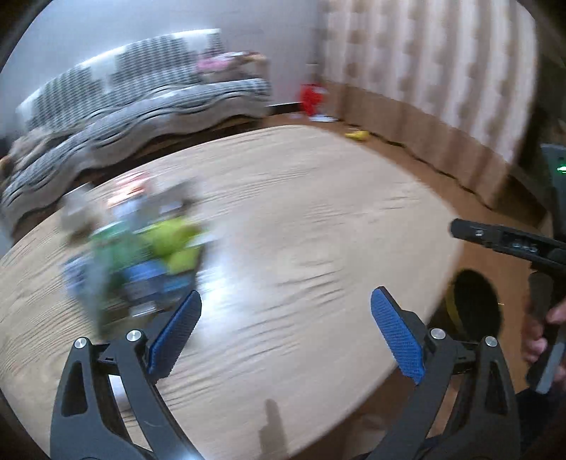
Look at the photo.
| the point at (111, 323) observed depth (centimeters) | 15 |
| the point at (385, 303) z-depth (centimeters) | 9 |
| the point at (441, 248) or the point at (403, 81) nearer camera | point at (441, 248) |
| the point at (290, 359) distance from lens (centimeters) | 17 |
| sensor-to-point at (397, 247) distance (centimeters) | 26 |
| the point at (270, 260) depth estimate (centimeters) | 24 |
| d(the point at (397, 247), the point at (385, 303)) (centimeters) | 20 |
